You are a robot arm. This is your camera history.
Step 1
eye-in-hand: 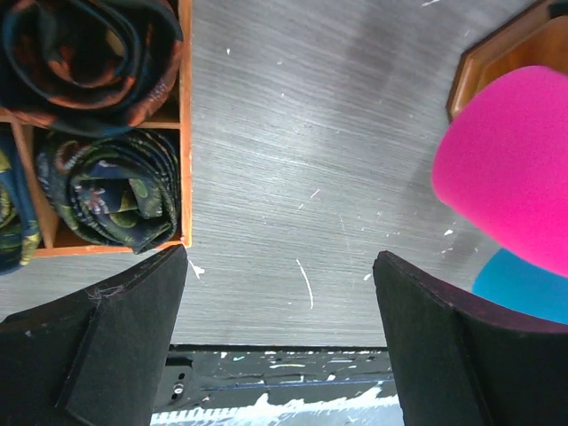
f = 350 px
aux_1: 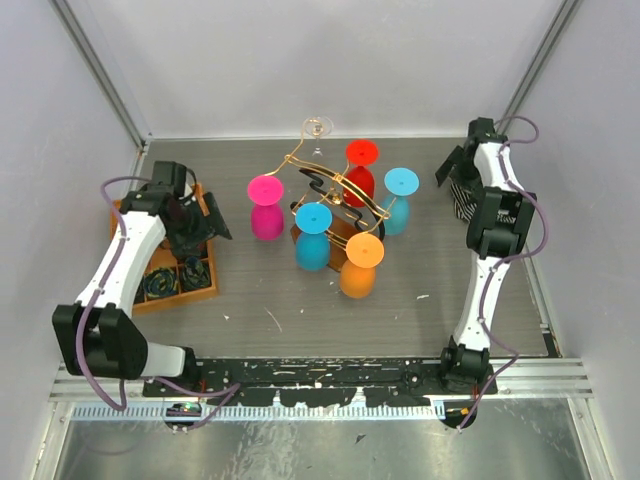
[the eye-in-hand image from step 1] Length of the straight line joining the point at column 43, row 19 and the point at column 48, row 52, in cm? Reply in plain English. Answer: It's about 1.4 cm.
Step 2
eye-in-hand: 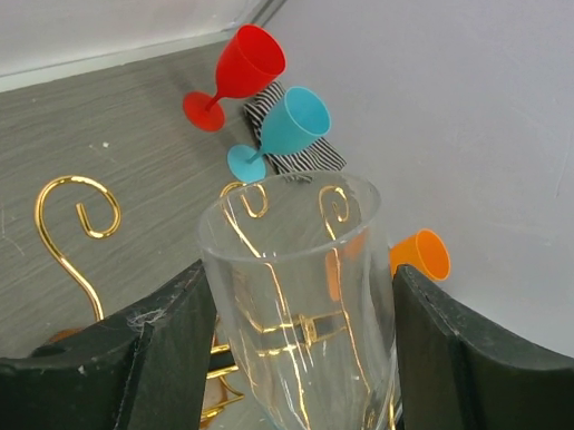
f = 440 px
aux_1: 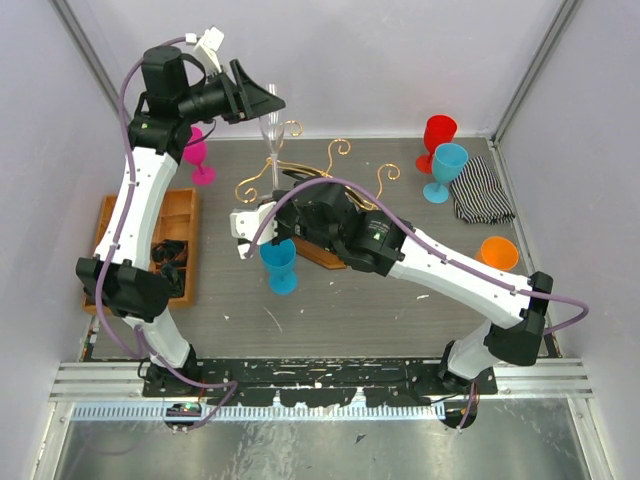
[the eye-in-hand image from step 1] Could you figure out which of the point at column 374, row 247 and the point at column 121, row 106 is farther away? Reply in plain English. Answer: The point at column 374, row 247, I'd say.
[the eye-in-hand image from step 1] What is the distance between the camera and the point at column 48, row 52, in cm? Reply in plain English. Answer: Somewhere near 16.0 cm.
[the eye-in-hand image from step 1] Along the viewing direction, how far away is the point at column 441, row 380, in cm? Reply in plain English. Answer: Depth: 8.6 cm.
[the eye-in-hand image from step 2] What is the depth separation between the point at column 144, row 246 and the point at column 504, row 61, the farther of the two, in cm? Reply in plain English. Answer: The point at column 504, row 61 is farther by 10.8 cm.
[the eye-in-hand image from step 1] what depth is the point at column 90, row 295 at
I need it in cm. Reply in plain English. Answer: It's about 9.1 cm away.
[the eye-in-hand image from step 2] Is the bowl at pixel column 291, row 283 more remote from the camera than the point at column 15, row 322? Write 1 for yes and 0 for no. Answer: 0
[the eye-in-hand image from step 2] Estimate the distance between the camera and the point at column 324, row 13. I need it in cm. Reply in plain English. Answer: The point at column 324, row 13 sits about 81.3 cm away.
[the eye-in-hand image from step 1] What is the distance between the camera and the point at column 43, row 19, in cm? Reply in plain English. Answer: It's roughly 15.0 cm from the lens.
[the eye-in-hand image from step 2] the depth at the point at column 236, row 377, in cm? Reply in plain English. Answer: It's roughly 57.5 cm from the lens.
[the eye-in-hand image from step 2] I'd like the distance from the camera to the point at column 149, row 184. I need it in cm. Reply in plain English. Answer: It's about 61.4 cm away.
